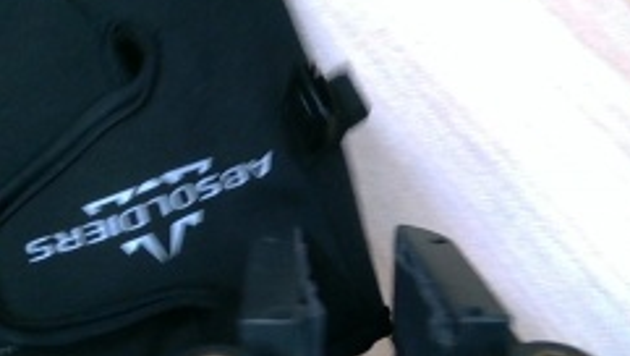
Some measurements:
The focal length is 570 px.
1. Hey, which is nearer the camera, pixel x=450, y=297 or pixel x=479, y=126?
Pixel x=450, y=297
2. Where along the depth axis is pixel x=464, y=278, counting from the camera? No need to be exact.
Roughly 8 cm
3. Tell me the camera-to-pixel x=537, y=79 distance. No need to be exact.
Roughly 16 cm
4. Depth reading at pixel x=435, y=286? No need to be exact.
Roughly 8 cm
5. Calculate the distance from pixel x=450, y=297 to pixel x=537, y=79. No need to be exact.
Roughly 10 cm
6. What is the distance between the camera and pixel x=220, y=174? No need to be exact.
Roughly 11 cm
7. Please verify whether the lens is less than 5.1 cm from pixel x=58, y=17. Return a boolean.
False
